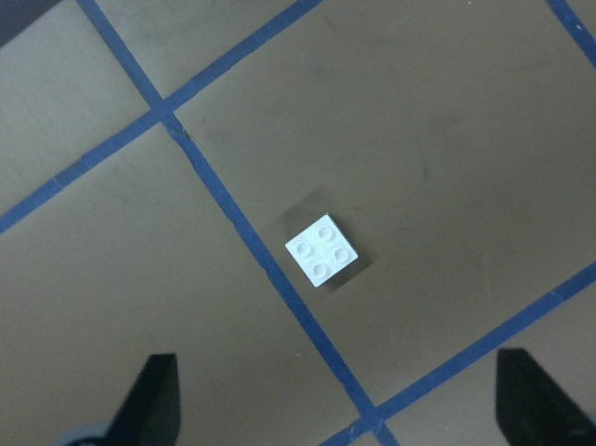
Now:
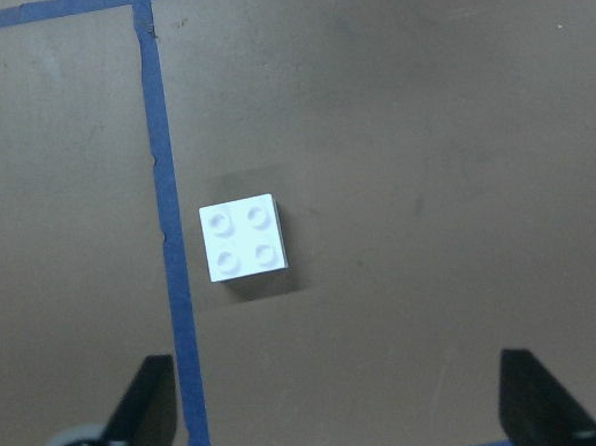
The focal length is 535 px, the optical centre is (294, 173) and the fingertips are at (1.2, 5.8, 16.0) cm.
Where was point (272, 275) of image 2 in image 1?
[352, 264]
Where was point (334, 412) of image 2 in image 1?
[427, 327]
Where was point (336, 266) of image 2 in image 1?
[389, 237]
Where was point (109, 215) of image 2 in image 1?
[221, 273]
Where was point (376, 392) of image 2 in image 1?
[449, 303]
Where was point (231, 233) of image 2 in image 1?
[314, 252]
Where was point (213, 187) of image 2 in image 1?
[283, 223]
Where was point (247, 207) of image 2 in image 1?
[316, 230]
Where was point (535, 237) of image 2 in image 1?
[511, 159]
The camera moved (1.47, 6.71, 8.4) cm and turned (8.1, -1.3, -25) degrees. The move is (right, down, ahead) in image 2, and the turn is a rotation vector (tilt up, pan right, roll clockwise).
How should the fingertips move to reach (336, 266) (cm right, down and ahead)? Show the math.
Same point in image 1: (389, 237)
Lens distortion: small
With the camera's turn undone = (389, 237) rotated by (-8.1, 1.3, 25) degrees = (351, 352)
Shift in y = 352 - 266 = 86 px
Pixels from centre = 352 - 173 = 179 px
Depth = (focal length × move down - pixels from centre × move ahead) / shift = (535 × 6.71 - 179 × 8.4) / 86 = (3589.85 - 1503.6) / 86 = 2086.25 / 86 = 24.3 cm
Right of the camera = (x - centre x) × depth / focal length = (336 - 294) × 24.3 / 535 = 1.9 cm
Down from the camera = (y - centre y) × depth / focal length = (266 - 173) × 24.3 / 535 = 4.2 cm
Offset = (right, down, depth) - fingertips = (1.9, 4.2, 24.3) - (1.2, 5.8, 16.0) = (0.7, -1.6, 8.3) cm
Between the fingers? no
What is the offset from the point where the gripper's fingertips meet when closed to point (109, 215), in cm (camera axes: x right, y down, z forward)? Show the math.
Same point in image 1: (221, 273)
Lens distortion: small
With the camera's turn undone = (221, 273) rotated by (-8.1, 1.3, 25) degrees = (178, 311)
Shift in y = 311 - 215 = 96 px
Pixels from centre = 311 - 173 = 138 px
Depth = (focal length × move down - pixels from centre × move ahead) / shift = (535 × 6.71 - 138 × 8.4) / 96 = (3589.85 - 1159.2) / 96 = 2430.65 / 96 = 25.3 cm
Right of the camera = (x - centre x) × depth / focal length = (109 - 294) × 25.3 / 535 = -8.7 cm
Down from the camera = (y - centre y) × depth / focal length = (215 - 173) × 25.3 / 535 = 2.0 cm
Offset = (right, down, depth) - fingertips = (-8.7, 2.0, 25.3) - (1.2, 5.8, 16.0) = (-9.9, -3.8, 9.3) cm
Between the fingers? no
